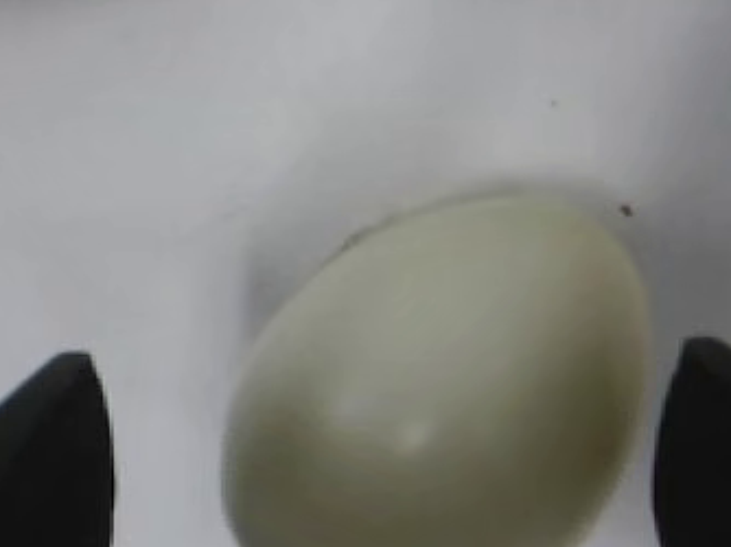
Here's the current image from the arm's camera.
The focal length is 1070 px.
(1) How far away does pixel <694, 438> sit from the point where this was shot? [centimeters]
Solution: 10.9
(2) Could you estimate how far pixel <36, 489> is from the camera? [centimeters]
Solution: 9.8
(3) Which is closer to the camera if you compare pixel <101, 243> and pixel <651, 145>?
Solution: pixel <651, 145>
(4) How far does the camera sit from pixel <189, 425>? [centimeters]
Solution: 16.8
